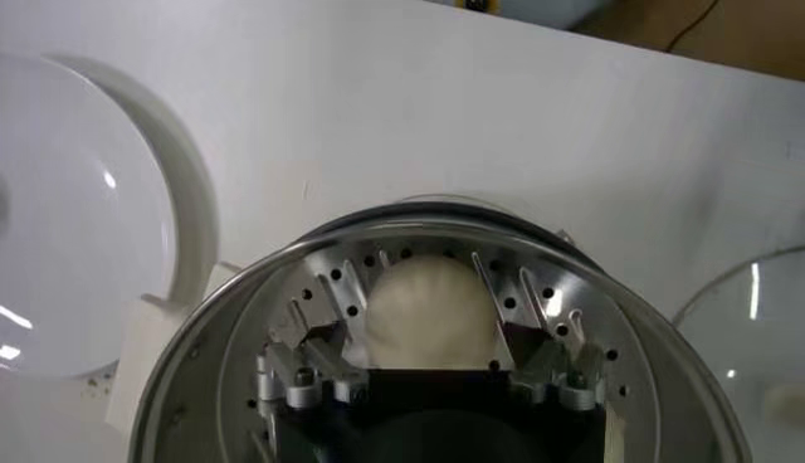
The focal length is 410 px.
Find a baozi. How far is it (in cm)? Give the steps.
Position in the image: (425, 312)
Edges: (362, 312), (496, 312)
Size in the image = 496 - 362 = 134 px
Physical size ~ 7.3 cm
Distance = focal length * physical size / size in the image = 410 * 7.3 / 134 = 22.3 cm
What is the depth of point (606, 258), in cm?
37.8
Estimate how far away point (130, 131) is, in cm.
37.9
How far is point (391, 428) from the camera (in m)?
0.11
